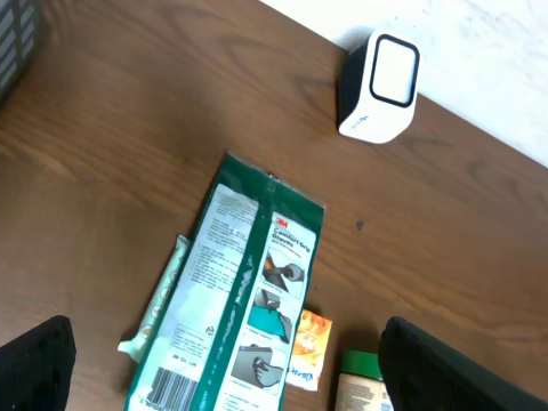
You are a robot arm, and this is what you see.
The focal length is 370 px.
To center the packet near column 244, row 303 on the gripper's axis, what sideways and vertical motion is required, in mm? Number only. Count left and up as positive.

-20, -170

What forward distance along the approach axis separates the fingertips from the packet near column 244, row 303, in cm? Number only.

21.1

